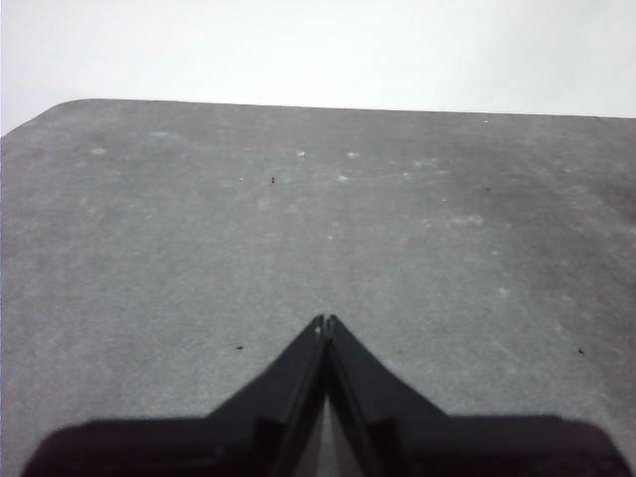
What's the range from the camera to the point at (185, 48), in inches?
27

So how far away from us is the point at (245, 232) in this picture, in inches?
16

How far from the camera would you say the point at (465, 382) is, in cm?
27

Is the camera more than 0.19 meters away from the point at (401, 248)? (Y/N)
Y

